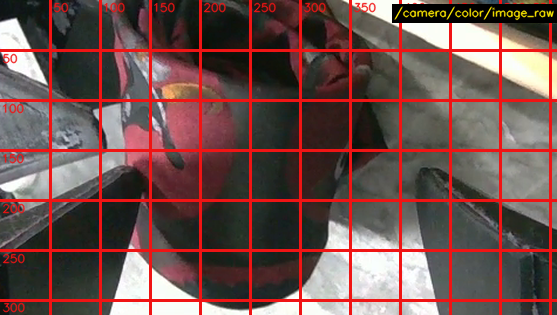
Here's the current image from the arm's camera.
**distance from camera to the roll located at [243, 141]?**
0.120 m

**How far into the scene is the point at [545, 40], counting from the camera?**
0.092 m

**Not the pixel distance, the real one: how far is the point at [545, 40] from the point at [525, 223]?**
0.035 m

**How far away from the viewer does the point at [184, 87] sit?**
0.119 m

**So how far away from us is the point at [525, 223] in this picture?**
0.097 m

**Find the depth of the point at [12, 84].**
0.154 m

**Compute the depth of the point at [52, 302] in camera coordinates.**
0.103 m

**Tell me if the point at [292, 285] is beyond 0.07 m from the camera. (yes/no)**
yes

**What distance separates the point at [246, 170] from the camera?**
0.125 m

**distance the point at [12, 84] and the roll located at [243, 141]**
0.082 m

